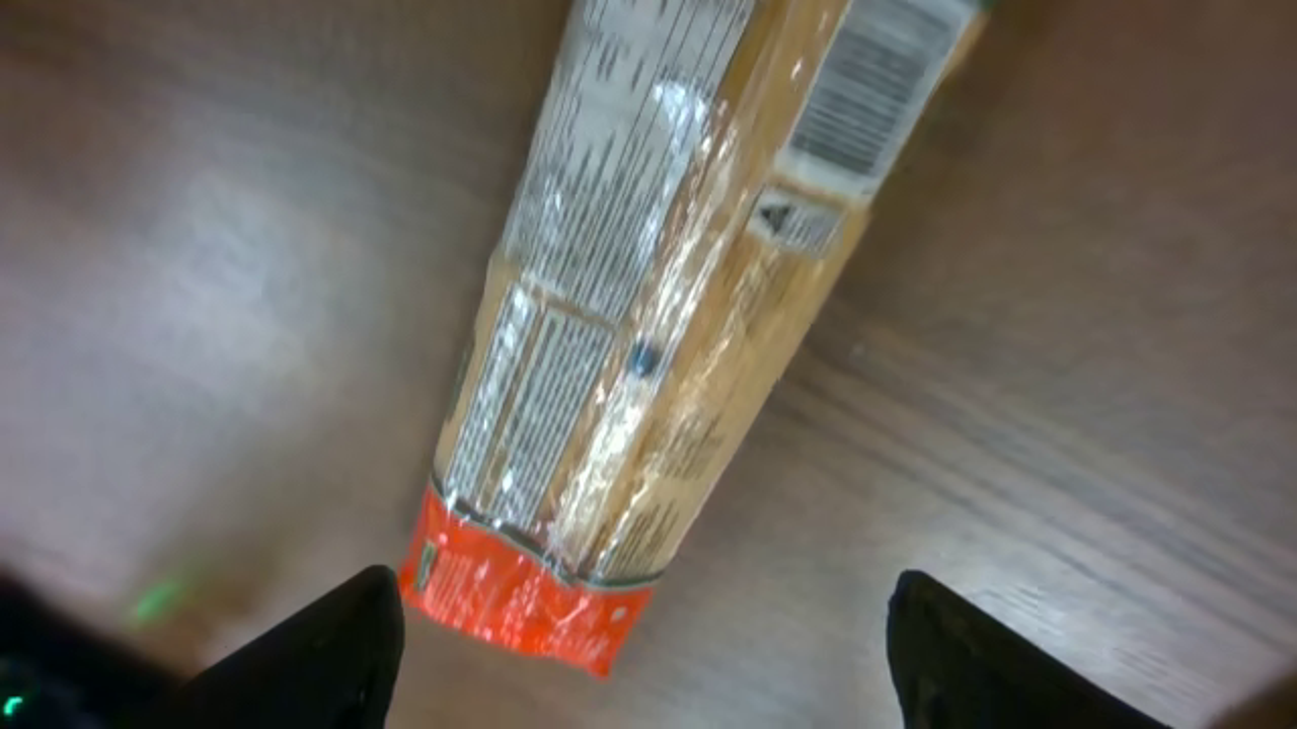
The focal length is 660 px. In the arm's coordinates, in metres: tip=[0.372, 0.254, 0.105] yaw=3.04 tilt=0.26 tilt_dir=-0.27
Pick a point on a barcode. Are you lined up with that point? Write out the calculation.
Barcode: pixel (876, 84)
Where the gripper would land: (730, 374)
Offset right in the picture ~ 0.028 m
Offset up in the picture ~ 0.071 m
Picture right, in the arm's axes = (cos(yaw), sin(yaw)) = (cos(3.04), sin(3.04)) = (-0.995, 0.101)
Picture up, in the arm's axes = (-sin(yaw), cos(yaw)) = (-0.101, -0.995)
Move = offset right * picture right + offset up * picture up = 0.028 * (-0.995, 0.101) + 0.071 * (-0.101, -0.995) = (-0.035, -0.068) m
New position = tip + move = (0.372, 0.254) + (-0.035, -0.068) = (0.337, 0.186) m
Distance to move = sqrt((-0.035)**2 + (-0.068)**2) = 0.076 m
Lined up (within 0.02 m)? 0.076 >= 0.02, so no
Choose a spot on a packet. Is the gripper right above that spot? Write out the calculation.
Packet: pixel (649, 345)
Where the gripper would land: (730, 374)
Offset right in the picture ~ -0.021 m
Offset up in the picture ~ 0.008 m
Picture right, in the arm's axes = (cos(yaw), sin(yaw)) = (cos(3.04), sin(3.04)) = (-0.995, 0.101)
Picture up, in the arm's axes = (-sin(yaw), cos(yaw)) = (-0.101, -0.995)
Move = offset right * picture right + offset up * picture up = -0.021 * (-0.995, 0.101) + 0.008 * (-0.101, -0.995) = (0.020, -0.010) m
New position = tip + move = (0.372, 0.254) + (0.020, -0.010) = (0.392, 0.244) m
Distance to move = sqrt(0.020**2 + (-0.010)**2) = 0.022 m
Lined up (within 0.02 m)? 0.022 >= 0.02, so no
